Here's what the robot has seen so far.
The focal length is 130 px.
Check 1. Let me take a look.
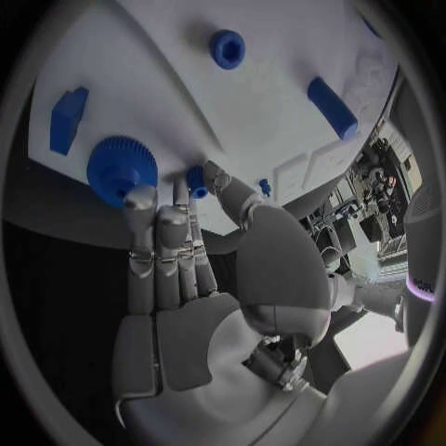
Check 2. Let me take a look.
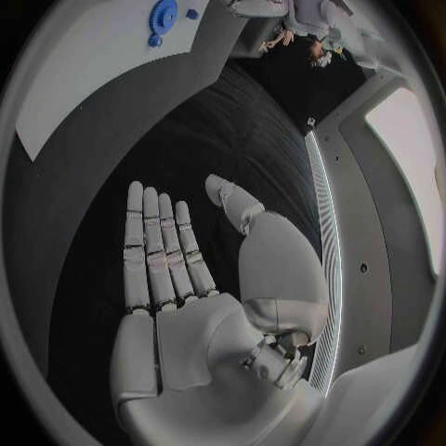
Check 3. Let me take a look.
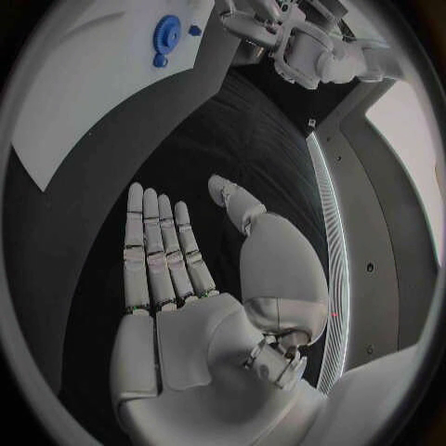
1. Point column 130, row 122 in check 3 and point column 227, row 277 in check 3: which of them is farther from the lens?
Point column 227, row 277 in check 3
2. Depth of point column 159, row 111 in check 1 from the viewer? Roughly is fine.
6 cm
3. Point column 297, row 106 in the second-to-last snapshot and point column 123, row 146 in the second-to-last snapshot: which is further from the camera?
Point column 297, row 106 in the second-to-last snapshot
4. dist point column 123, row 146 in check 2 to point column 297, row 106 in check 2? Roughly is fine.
303 cm
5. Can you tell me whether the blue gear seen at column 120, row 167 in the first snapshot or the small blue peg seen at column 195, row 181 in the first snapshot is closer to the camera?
The blue gear
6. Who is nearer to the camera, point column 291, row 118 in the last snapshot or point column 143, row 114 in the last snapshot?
Point column 143, row 114 in the last snapshot
